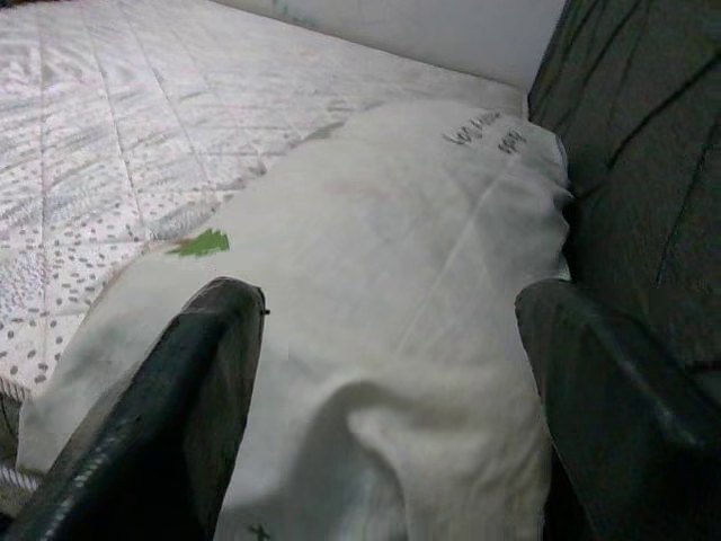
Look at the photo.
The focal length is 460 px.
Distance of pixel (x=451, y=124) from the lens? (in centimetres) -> Roughly 49.2 cm from the viewpoint.
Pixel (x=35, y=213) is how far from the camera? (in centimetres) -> Around 51.1 cm.
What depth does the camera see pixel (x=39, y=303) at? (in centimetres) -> It's 42.0 cm away.
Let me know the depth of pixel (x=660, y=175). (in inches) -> Roughly 12.8 in.
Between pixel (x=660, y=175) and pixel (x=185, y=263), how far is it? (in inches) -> Somewhere around 13.3 in.
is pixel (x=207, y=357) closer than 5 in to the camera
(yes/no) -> Yes.
